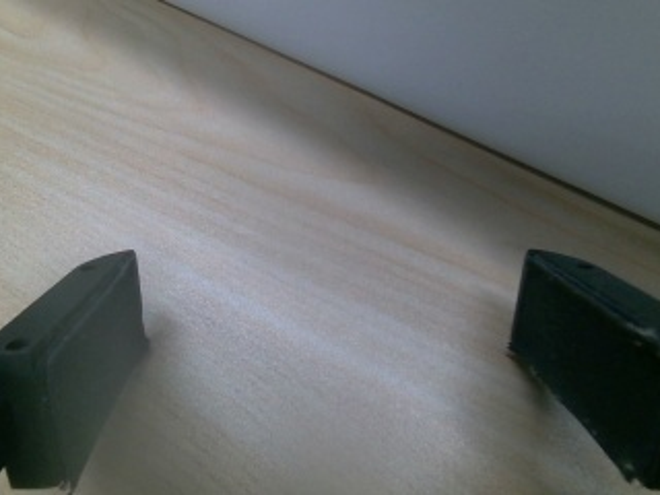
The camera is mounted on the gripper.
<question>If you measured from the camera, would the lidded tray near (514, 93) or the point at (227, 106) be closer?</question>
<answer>lidded tray near (514, 93)</answer>
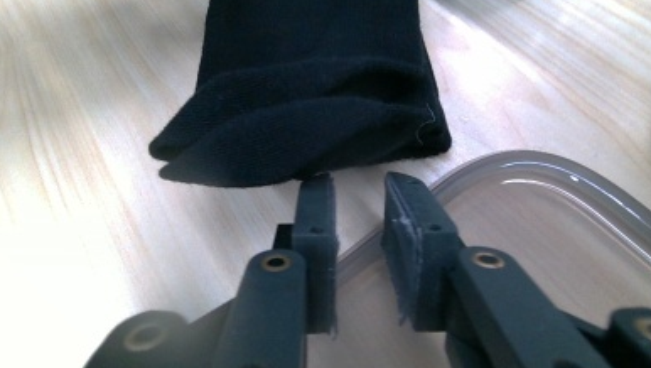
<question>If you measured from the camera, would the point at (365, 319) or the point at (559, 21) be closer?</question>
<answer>point at (365, 319)</answer>
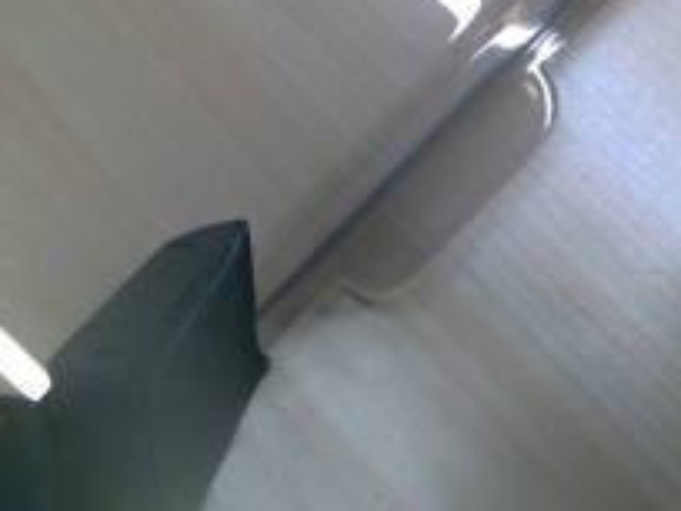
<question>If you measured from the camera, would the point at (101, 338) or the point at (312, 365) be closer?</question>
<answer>point at (101, 338)</answer>
